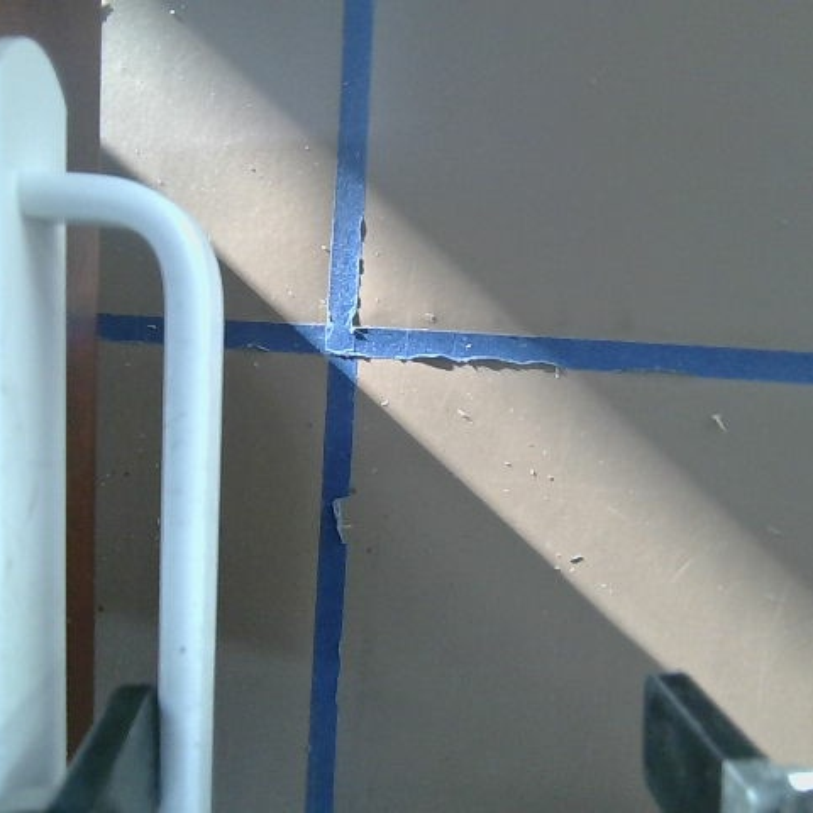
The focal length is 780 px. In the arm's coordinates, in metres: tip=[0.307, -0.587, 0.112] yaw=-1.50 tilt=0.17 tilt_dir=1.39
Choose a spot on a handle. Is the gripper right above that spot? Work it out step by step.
Handle: at (29, 195)
Where the gripper would land: (431, 561)
Gap right in the image ~ -0.052 m
Gap up in the image ~ 0.095 m
Image right, in the arm's axes = (cos(yaw), sin(yaw)) = (cos(-1.50), sin(-1.50)) = (0.071, -0.997)
Image up, in the arm's axes = (-sin(yaw), cos(yaw)) = (0.997, 0.071)
Move = gap right * image right + gap up * image up = -0.052 * (0.071, -0.997) + 0.095 * (0.997, 0.071) = (0.091, 0.059) m
New position = tip + move = (0.307, -0.587) + (0.091, 0.059) = (0.398, -0.528) m
Distance to move = sqrt(0.091**2 + 0.059**2) = 0.108 m
Lined up (within 0.02 m)? 0.108 >= 0.02, so no
